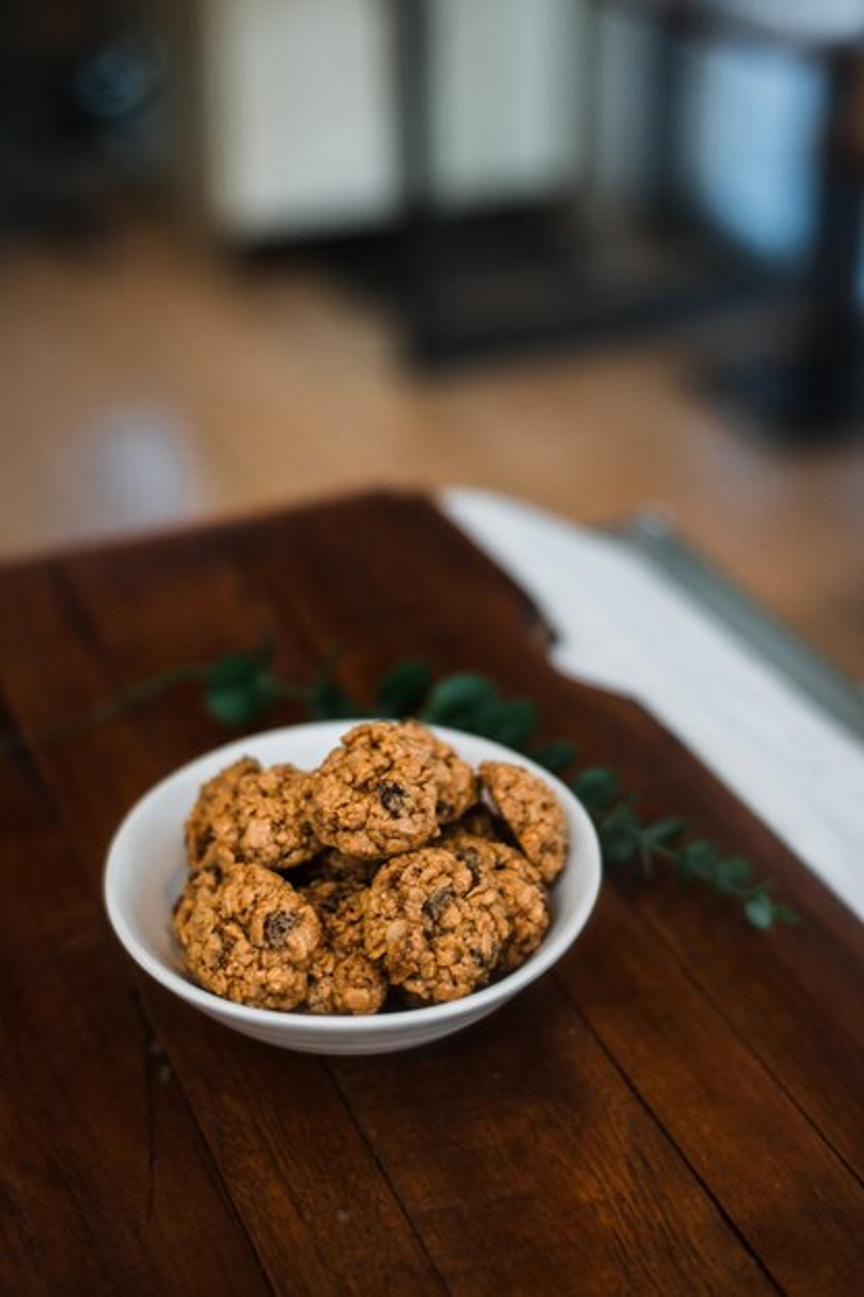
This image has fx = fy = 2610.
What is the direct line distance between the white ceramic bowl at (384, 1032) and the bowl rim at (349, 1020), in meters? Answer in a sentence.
A string stretched from the white ceramic bowl at (384, 1032) to the bowl rim at (349, 1020) would measure 0.02 meters.
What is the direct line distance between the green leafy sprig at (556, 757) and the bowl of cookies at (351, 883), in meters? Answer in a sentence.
A string stretched from the green leafy sprig at (556, 757) to the bowl of cookies at (351, 883) would measure 0.13 meters.
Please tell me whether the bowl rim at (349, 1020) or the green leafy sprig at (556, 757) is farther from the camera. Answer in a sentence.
Of the bowl rim at (349, 1020) and the green leafy sprig at (556, 757), the more remote from the camera is the green leafy sprig.
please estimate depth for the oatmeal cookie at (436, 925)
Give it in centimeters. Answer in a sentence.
Measured from the camera, the oatmeal cookie at (436, 925) is 82 centimeters away.
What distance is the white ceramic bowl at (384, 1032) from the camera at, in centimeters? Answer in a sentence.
From where the picture was taken, the white ceramic bowl at (384, 1032) is about 81 centimeters away.
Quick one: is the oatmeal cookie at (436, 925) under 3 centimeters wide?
No
